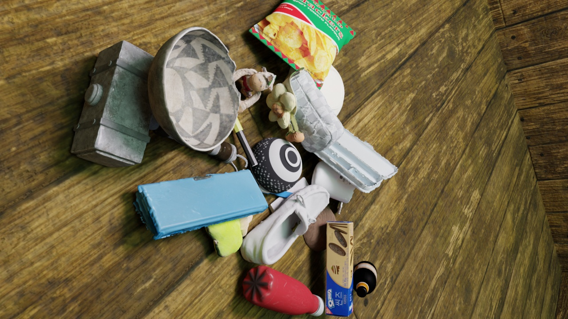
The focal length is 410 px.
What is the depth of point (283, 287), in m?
0.803
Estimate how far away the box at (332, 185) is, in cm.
99.1
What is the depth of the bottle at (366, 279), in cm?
97.7
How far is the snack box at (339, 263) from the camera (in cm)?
92.1
